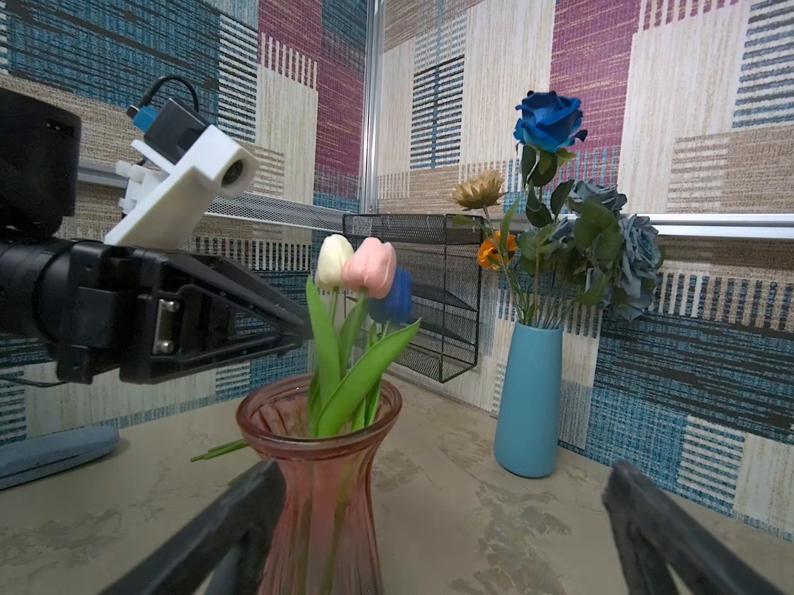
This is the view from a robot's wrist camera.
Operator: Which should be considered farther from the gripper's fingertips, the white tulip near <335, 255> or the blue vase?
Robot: blue vase
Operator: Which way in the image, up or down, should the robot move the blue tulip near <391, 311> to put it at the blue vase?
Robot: down
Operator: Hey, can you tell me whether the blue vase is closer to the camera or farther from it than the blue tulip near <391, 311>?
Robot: farther
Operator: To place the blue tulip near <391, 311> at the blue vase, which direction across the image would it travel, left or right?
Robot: right
